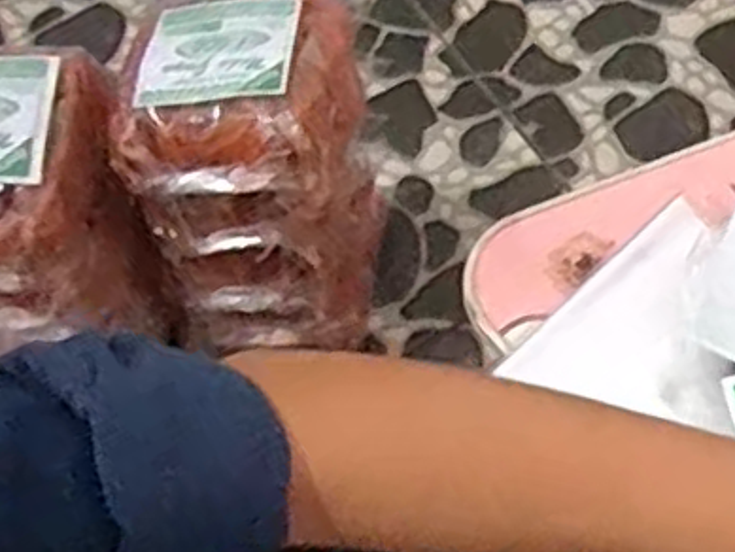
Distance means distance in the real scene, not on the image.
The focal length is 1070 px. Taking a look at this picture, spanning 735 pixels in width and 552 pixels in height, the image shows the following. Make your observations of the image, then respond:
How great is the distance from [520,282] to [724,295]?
12.1cm

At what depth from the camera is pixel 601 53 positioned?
981 millimetres

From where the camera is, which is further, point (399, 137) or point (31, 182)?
point (399, 137)

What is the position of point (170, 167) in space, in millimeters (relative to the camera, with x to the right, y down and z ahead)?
(-113, -63, 632)

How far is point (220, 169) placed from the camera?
0.629 m

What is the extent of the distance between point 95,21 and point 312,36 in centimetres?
46.6

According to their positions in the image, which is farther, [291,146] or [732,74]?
[732,74]

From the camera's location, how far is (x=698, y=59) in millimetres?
966

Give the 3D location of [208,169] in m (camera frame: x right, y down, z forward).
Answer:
(-0.091, -0.062, 0.631)

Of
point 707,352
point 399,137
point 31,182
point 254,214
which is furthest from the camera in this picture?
point 399,137

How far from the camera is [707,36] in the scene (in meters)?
0.978

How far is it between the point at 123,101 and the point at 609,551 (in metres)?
0.427

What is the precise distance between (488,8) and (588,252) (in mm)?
470

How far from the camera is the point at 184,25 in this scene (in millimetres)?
667

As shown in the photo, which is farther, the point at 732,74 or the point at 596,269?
the point at 732,74

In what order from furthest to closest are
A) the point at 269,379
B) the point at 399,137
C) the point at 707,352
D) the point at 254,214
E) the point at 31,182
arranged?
the point at 399,137, the point at 254,214, the point at 31,182, the point at 707,352, the point at 269,379

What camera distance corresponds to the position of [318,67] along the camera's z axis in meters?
0.636

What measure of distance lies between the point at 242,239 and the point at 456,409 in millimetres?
383

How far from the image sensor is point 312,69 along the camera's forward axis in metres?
0.631

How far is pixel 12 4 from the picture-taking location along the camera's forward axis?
102.0 centimetres

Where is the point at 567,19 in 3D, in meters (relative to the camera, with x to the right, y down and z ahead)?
(0.191, -0.245, 1.002)

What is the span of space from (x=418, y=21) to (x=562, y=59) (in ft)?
0.463

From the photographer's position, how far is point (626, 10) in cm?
99.8
